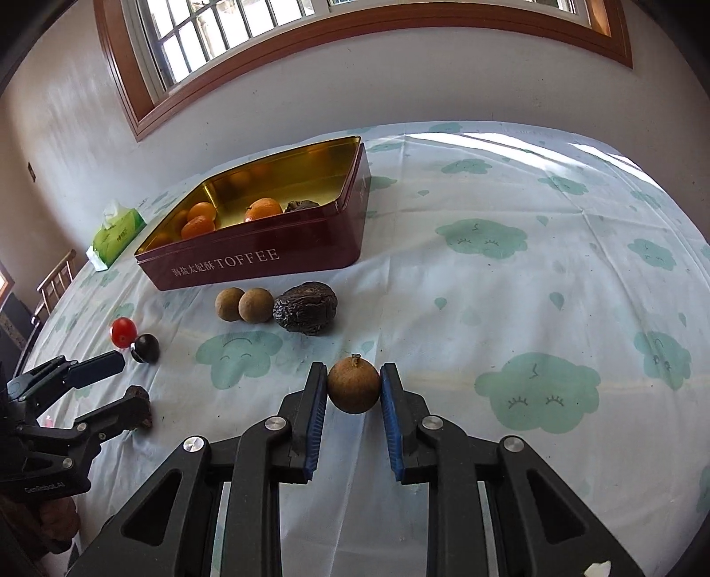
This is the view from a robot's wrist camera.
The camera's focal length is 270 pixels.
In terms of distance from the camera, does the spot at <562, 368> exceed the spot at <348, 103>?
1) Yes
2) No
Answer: 2
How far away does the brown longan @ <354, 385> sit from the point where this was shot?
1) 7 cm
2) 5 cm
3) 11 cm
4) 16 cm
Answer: 3
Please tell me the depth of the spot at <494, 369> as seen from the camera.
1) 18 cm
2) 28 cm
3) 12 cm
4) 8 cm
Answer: 3
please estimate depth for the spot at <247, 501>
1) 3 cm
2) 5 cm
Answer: 2
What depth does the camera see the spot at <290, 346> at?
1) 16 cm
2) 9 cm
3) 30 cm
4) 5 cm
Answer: 1
